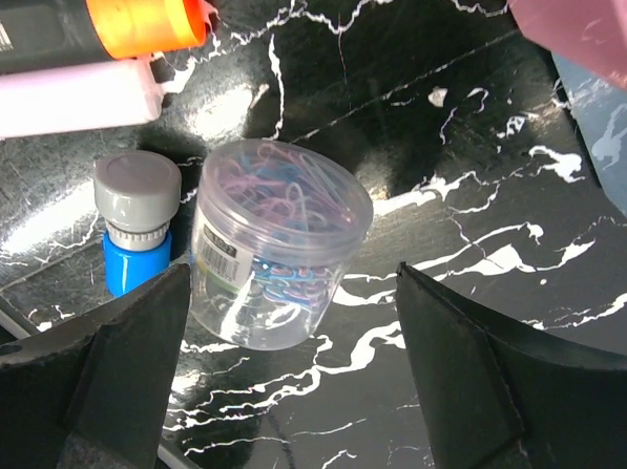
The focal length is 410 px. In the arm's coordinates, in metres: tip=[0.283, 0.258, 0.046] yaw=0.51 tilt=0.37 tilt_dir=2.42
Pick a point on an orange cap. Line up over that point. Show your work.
Orange cap: at (145, 12)
Where the gripper would land: (290, 275)
Offset right in the picture: about -0.048 m
Offset up in the picture: about 0.085 m
Picture right, in the arm's axes = (cos(yaw), sin(yaw)) = (cos(0.51), sin(0.51)) = (0.873, 0.488)
Picture up, in the arm's axes = (-sin(yaw), cos(yaw)) = (-0.488, 0.873)
Move = offset right * picture right + offset up * picture up = -0.048 * (0.873, 0.488) + 0.085 * (-0.488, 0.873) = (-0.083, 0.051) m
Goal = tip + move = (0.283, 0.258) + (-0.083, 0.051) = (0.200, 0.309) m
Length of the move = sqrt((-0.083)^2 + 0.051^2) = 0.097 m
Lined up already (within 0.02 m)? 0.097 >= 0.02, so no
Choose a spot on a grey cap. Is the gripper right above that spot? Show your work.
Grey cap: at (138, 183)
Where the gripper would land: (290, 275)
Offset right in the picture: about -0.059 m
Offset up in the picture: about 0.028 m
Picture right, in the arm's axes = (cos(yaw), sin(yaw)) = (cos(0.51), sin(0.51)) = (0.873, 0.488)
Picture up, in the arm's axes = (-sin(yaw), cos(yaw)) = (-0.488, 0.873)
Move = offset right * picture right + offset up * picture up = -0.059 * (0.873, 0.488) + 0.028 * (-0.488, 0.873) = (-0.065, -0.004) m
Goal = tip + move = (0.283, 0.258) + (-0.065, -0.004) = (0.218, 0.254) m
Length of the move = sqrt((-0.065)^2 + (-0.004)^2) = 0.065 m
Lined up (within 0.02 m)? 0.065 >= 0.02, so no
